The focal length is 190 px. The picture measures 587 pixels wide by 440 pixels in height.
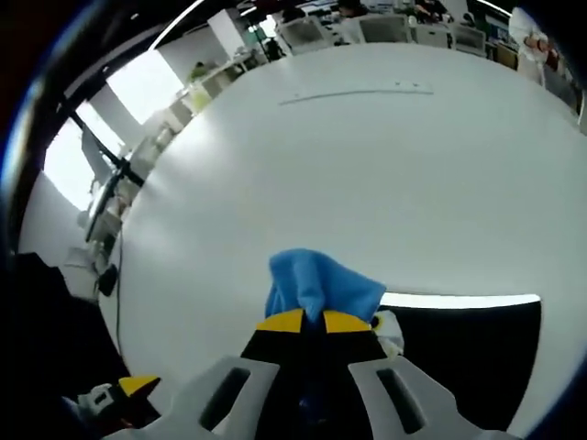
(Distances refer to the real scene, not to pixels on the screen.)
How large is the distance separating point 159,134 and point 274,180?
476.5 centimetres

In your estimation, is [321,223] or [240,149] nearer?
[321,223]

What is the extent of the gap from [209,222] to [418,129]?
0.951ft

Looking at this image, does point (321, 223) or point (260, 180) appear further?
point (260, 180)

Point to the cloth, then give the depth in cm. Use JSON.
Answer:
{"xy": [321, 286], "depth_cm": 11.8}

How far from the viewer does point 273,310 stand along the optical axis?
122 mm

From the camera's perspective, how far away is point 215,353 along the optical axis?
0.140m

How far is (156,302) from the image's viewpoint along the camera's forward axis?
0.635ft

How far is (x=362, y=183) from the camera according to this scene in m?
0.178

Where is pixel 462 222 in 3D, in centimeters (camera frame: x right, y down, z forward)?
(13.7, -0.2, 12.6)

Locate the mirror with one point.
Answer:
(468, 353)

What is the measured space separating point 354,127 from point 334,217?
0.138 metres

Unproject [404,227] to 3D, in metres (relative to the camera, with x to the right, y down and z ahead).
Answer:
(0.082, 0.002, 0.144)

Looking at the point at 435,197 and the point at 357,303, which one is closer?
the point at 357,303

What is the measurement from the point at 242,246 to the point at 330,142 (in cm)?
16.0

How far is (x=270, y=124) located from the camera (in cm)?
30.0

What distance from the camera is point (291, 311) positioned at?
0.341 ft

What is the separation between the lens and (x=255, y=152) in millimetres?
267

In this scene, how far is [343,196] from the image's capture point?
17.8 centimetres
